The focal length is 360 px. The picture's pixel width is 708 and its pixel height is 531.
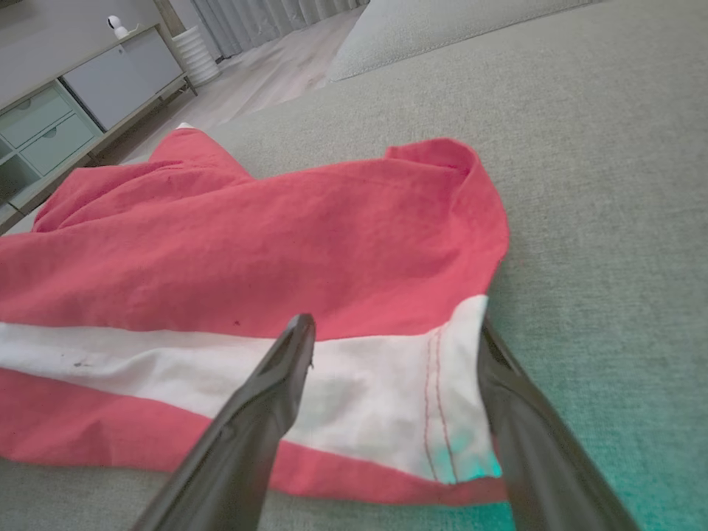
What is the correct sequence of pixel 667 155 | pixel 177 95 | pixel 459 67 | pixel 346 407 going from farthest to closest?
pixel 177 95, pixel 459 67, pixel 667 155, pixel 346 407

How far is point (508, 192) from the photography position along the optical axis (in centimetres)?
14.9

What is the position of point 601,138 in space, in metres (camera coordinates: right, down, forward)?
(0.106, -0.055, 0.151)

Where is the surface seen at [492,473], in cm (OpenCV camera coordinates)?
(3.4, 5.1, 8.2)

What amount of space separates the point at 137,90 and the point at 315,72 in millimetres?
1160

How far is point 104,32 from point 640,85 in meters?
3.232

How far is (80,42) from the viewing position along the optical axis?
7.713ft

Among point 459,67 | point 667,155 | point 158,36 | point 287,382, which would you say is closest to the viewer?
point 287,382

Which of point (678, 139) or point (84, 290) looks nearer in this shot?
point (678, 139)

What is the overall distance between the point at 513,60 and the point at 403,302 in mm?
201

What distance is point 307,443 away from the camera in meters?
0.110

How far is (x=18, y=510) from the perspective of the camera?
153 millimetres

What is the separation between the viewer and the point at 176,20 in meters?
2.999

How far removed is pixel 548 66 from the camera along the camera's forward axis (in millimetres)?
213

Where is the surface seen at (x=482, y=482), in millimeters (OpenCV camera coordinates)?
(32, 55, 85)

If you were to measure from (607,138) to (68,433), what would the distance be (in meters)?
0.255

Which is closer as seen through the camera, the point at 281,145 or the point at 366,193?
the point at 366,193

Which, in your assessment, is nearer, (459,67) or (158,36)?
(459,67)

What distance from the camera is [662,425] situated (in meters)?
0.080

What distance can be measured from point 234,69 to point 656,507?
3.533 meters

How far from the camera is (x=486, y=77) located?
9.10 inches

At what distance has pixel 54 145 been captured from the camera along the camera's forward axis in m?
1.898

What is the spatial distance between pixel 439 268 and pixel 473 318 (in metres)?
0.039
